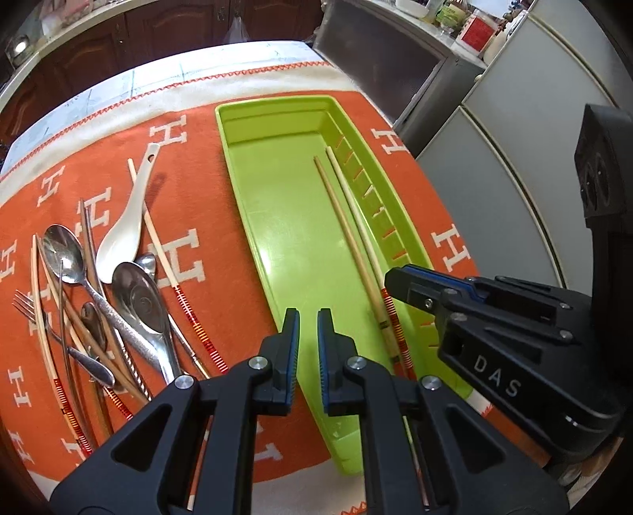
From the lens, the spot at column 426, row 258 is about 0.164 m away.
The distance from the spot at column 379, row 144 to the spot at column 165, row 142 is 0.243 m.
By my estimate, the spot at column 278, row 121 is 0.217 m from the camera.
From the viewpoint of this photo, the spot at column 379, row 144 is 0.267 m away.
The spot at column 313, row 88 appears at a camera distance of 0.284 m.
The depth of the spot at column 165, row 142 is 0.207 m.
The distance from the camera to the spot at column 306, row 176 is 0.223 m.
